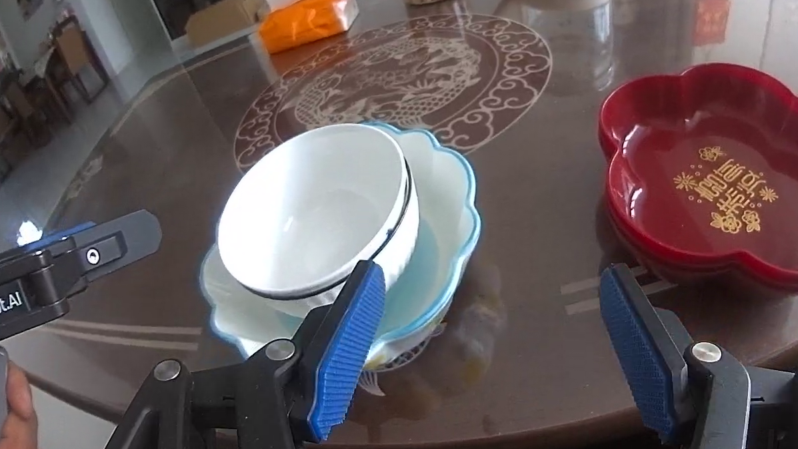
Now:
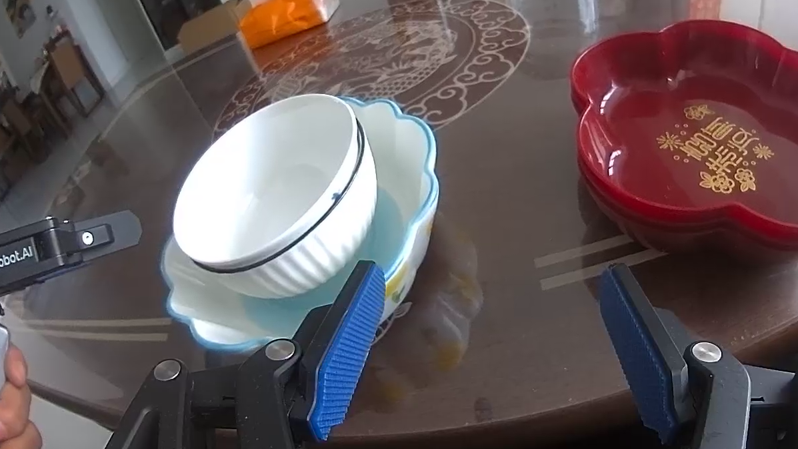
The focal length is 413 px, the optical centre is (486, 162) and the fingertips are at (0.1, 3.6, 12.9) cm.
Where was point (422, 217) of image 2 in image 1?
[465, 253]
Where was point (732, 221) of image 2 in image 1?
[738, 263]
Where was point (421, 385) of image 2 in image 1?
[448, 396]
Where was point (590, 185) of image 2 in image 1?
[614, 222]
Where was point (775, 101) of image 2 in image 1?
[781, 144]
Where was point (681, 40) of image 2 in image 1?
[698, 83]
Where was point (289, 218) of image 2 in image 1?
[332, 242]
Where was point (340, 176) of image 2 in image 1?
[393, 214]
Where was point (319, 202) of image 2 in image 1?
[375, 238]
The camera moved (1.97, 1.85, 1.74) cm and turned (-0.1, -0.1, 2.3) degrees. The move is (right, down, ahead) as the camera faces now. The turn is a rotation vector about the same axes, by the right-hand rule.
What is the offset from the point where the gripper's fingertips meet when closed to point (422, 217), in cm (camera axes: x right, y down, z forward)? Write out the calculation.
In image 1: (465, 253)
Lens distortion: small
With the camera's turn undone = (465, 253) rotated by (0.1, 0.1, -2.3) degrees = (469, 253)
Disparity in x = 469 - 422 = 47 px
Pixels from centre = 469 - 486 = -17 px
Depth = (focal length × move right - pixels from centre × move ahead) / disparity = (413 × 1.97 - (-17) × 1.74) / 47 = (813.61 - (-29.58)) / 47 = 843.19 / 47 = 17.9 cm
Right of the camera = (x - centre x) × depth / focal length = (422 - 486) × 17.9 / 413 = -2.8 cm
Down from the camera = (y - centre y) × depth / focal length = (217 - 162) × 17.9 / 413 = 2.4 cm
From the fingertips = (right, down, depth) - fingertips = (-2.8, 2.4, 17.9) - (0.1, 3.6, 12.9) = (-2.9, -1.2, 5.0) cm
Between the fingers? no
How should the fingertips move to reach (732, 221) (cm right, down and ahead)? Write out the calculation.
In image 1: (738, 263)
Lens distortion: too large to triangulate
Depth by eye ≈ 13.9 cm
Right of the camera ≈ 9.6 cm
Down from the camera ≈ 2.3 cm
From the fingertips = (right, down, depth) - fingertips = (9.6, 2.3, 13.9) - (0.1, 3.6, 12.9) = (9.5, -1.3, 1.0) cm
Between the fingers? no
